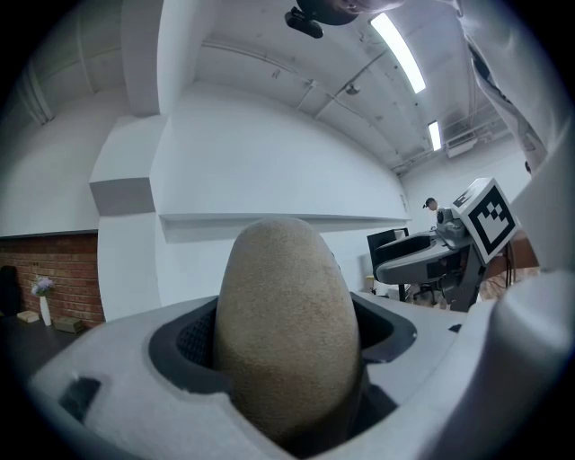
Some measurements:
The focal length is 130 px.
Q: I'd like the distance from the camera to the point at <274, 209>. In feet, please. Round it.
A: 3
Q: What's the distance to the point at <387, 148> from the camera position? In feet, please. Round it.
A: 9
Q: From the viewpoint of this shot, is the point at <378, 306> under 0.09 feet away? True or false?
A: false
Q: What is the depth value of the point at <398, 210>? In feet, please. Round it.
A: 9
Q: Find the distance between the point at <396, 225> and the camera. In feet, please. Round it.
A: 9
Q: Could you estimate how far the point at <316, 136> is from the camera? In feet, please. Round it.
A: 5
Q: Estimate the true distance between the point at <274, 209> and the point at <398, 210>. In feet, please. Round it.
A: 11
